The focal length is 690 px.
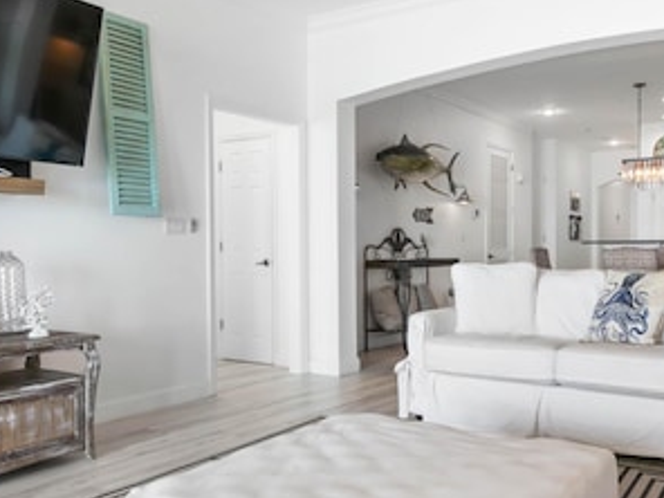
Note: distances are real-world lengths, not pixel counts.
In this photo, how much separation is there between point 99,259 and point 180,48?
146 cm

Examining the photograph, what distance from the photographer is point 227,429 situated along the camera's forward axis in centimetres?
381

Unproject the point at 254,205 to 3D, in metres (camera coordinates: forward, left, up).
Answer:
(5.98, 0.63, 0.37)

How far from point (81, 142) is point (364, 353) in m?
3.55

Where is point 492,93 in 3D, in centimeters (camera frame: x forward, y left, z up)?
(764, -181, 174)

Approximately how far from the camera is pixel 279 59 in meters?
5.24

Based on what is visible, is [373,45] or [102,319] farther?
[373,45]

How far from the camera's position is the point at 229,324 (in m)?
6.20

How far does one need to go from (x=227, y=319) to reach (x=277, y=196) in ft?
4.21

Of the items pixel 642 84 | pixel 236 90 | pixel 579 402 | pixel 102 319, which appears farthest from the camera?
pixel 642 84

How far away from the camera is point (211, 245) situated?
15.4ft

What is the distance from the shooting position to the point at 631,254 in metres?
5.90

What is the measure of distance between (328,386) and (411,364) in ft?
3.79

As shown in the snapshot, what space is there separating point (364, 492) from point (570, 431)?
1.90m

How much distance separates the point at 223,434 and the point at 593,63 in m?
4.80

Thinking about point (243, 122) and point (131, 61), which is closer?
point (131, 61)

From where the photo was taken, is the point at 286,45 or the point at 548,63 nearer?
the point at 286,45

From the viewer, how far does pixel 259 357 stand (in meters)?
5.96

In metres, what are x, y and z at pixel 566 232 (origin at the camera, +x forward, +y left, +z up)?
(10.67, -3.74, 0.26)

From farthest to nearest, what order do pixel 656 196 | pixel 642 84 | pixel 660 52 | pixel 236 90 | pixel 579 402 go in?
pixel 656 196 > pixel 642 84 > pixel 660 52 > pixel 236 90 > pixel 579 402

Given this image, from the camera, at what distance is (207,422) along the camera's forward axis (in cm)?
396

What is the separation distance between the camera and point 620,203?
37.0 ft

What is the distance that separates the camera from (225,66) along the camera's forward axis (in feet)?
15.8
